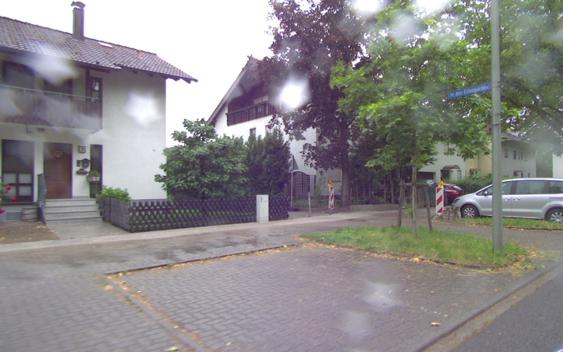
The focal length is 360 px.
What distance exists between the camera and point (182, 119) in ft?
43.5

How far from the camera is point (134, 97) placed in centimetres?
1547

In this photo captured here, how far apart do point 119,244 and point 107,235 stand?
5.18ft

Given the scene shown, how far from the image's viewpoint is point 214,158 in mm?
12953

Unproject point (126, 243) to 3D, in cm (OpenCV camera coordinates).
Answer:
(-366, 154, 841)

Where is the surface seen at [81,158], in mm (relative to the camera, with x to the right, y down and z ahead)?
(-7917, -675, 14033)

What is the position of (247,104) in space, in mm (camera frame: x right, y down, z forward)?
(-2941, -5879, 30832)

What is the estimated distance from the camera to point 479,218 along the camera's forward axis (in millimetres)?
13351

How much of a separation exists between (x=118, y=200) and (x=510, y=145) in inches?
1862

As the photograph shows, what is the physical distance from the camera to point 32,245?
8.01 meters

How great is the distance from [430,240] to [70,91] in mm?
13702

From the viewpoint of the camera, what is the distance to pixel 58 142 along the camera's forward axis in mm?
13564

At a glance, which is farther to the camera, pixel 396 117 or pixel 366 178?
pixel 366 178

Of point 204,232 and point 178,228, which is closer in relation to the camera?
point 204,232

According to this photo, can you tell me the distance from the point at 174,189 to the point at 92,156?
13.7ft

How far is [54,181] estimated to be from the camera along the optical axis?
533 inches

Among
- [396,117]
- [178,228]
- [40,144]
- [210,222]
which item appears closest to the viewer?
[396,117]

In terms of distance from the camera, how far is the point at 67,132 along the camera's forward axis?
13.7 meters

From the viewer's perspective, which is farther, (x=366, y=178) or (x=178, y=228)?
(x=366, y=178)

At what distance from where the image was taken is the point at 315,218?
1437cm

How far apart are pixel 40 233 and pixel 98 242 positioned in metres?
2.73

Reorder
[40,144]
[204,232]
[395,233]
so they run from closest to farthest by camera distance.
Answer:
[395,233], [204,232], [40,144]

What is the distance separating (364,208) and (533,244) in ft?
31.0
